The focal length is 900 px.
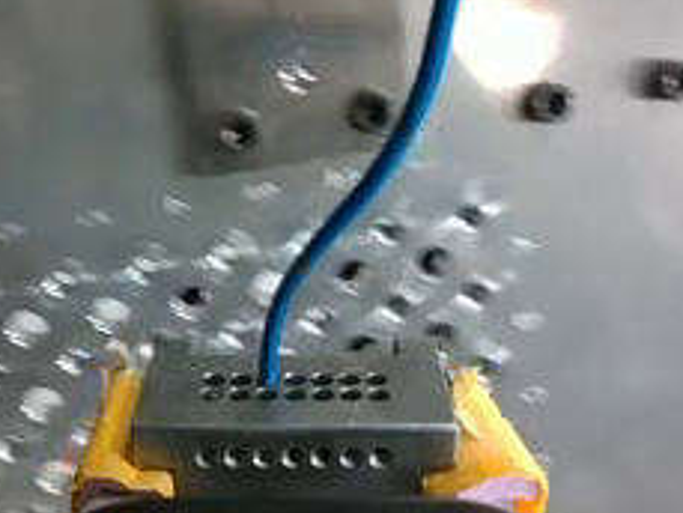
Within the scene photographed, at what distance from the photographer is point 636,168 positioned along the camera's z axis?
0.736 feet

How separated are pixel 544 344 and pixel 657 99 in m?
0.065

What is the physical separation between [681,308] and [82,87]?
0.517 feet

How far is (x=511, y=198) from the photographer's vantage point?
0.222 metres

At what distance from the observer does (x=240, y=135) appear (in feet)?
0.665

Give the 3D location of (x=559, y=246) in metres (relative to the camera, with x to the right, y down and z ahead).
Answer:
(0.054, -0.003, 0.226)

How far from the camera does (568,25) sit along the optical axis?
21.4cm

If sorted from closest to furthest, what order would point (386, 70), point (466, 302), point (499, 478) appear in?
point (499, 478) < point (386, 70) < point (466, 302)

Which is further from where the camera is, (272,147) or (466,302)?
(466,302)

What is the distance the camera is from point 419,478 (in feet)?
0.394

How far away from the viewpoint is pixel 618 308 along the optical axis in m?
0.233

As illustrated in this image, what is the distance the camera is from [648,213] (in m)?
0.228

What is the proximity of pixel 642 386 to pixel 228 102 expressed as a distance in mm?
130

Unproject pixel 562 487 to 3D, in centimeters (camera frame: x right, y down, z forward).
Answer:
(5.9, 6.2, 24.3)

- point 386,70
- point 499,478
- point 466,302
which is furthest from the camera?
point 466,302

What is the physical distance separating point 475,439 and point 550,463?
125mm

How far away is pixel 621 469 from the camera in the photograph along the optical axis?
0.244m

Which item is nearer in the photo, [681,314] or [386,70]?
[386,70]

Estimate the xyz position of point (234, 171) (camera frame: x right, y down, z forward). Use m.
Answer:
(-0.025, -0.020, 0.205)

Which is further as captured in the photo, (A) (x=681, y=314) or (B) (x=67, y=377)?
(A) (x=681, y=314)

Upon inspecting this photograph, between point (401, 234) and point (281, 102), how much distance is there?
0.044 m

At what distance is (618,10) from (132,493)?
16.1 centimetres

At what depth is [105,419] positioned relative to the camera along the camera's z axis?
12.6 cm
